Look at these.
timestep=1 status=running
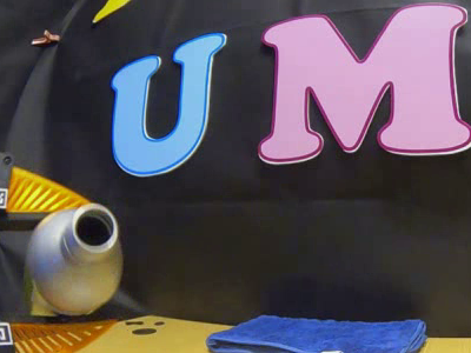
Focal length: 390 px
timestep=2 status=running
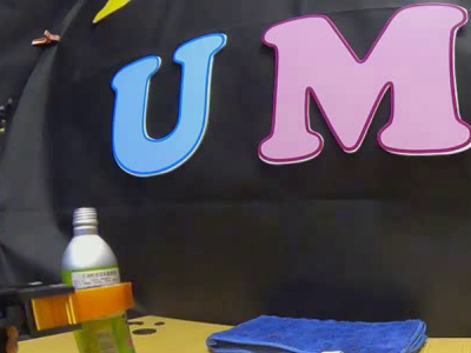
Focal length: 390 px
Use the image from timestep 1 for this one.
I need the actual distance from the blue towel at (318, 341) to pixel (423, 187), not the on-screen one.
About 338 mm

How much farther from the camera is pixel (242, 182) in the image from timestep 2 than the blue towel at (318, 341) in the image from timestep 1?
179 mm

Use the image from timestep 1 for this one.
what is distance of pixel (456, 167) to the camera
About 523 mm

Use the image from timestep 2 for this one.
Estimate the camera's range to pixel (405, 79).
About 562 mm

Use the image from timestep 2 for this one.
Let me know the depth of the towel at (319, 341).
About 545 mm

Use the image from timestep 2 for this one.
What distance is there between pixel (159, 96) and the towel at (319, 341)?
About 652 mm

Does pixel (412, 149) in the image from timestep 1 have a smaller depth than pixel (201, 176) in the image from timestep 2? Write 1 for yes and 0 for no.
1

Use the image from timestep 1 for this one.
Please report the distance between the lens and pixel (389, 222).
About 584 mm

